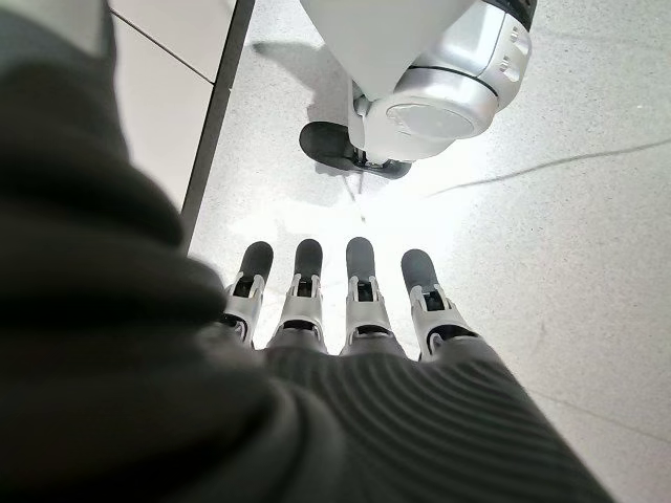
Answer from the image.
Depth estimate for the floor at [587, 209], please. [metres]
I'd say 0.468 metres.
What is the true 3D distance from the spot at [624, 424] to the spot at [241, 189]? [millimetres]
Estimated: 741 millimetres.
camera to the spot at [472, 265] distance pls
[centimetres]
Around 50.2 centimetres.
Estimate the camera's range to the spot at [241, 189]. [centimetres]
The spot at [241, 189] sits about 54.9 centimetres away.
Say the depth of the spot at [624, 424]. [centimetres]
It's 48.6 centimetres away.
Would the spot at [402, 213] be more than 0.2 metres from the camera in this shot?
yep
